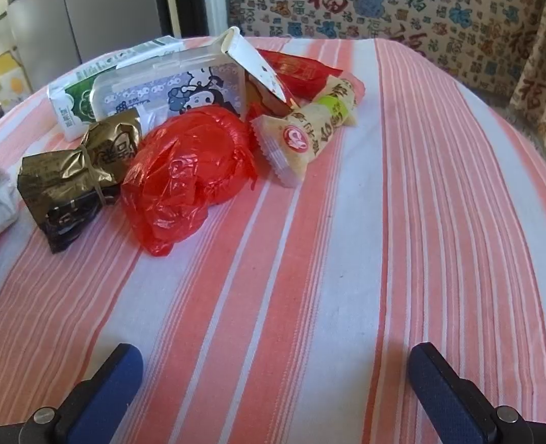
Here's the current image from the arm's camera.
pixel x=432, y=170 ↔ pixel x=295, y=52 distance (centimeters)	22
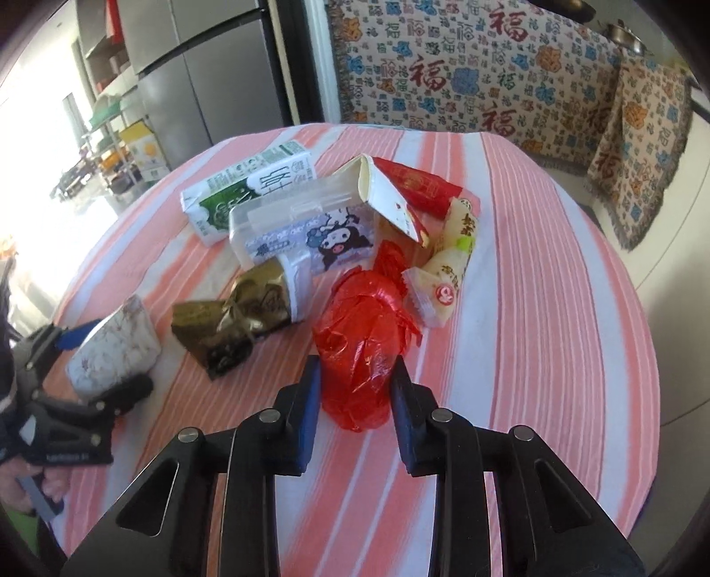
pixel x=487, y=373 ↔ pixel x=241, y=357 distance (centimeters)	14
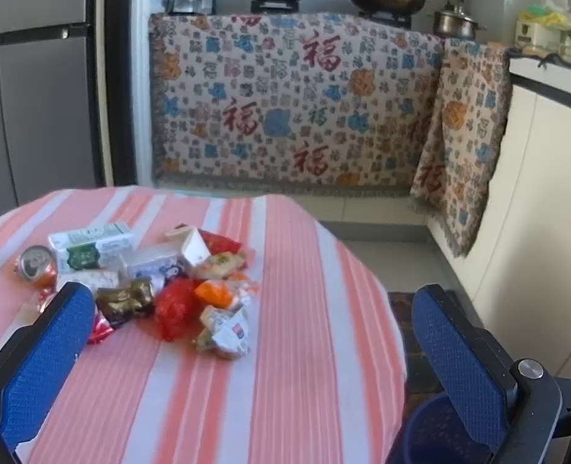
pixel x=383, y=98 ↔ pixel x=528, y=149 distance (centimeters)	51
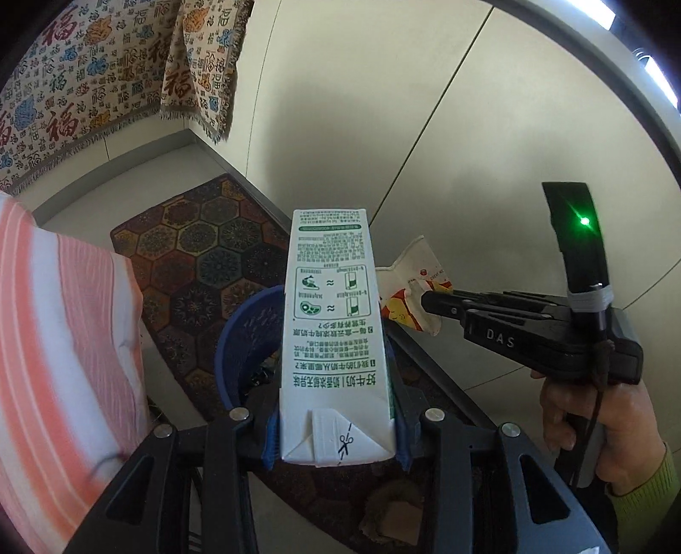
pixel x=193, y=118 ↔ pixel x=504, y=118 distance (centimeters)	90
